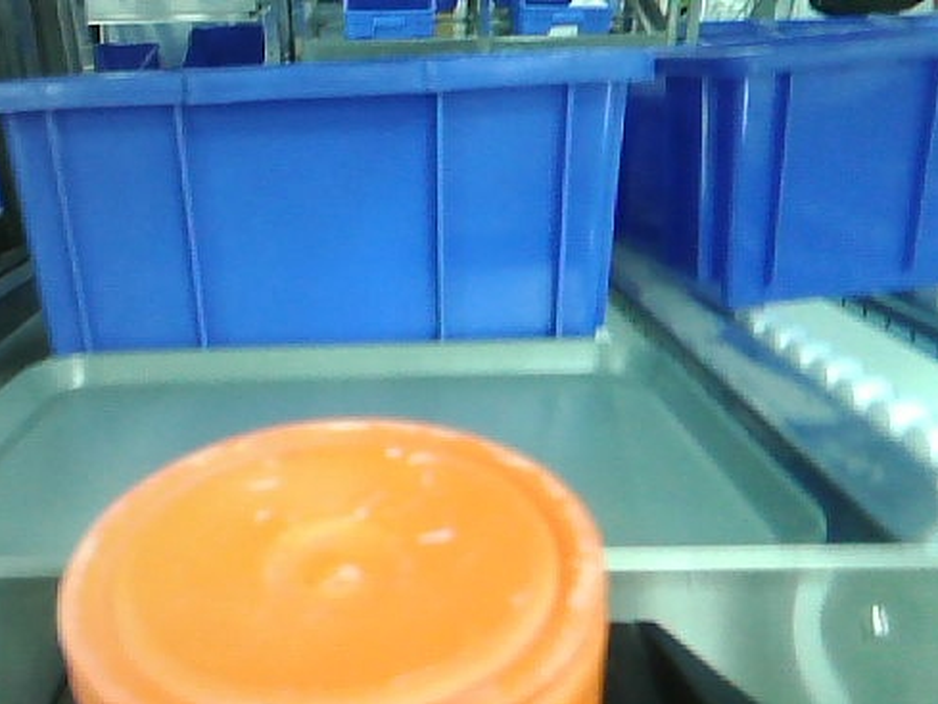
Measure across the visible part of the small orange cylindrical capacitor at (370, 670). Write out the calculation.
Real span ≈ 4.3 cm
Opposite edges: (70, 670), (603, 670)
Span in pixels = 603 - 70 = 533 px
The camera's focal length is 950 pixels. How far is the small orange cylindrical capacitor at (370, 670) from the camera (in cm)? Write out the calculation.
Depth = focal length · real span / span in pixels = 950 · 4.3 / 533 = 7.7 cm
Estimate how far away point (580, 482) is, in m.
0.409
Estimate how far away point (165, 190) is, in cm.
52.3
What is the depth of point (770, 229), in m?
0.650
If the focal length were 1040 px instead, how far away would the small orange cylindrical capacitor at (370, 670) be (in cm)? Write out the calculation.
Depth = focal length · real span / span in pixels = 1040 · 4.3 / 533 = 8.4 cm
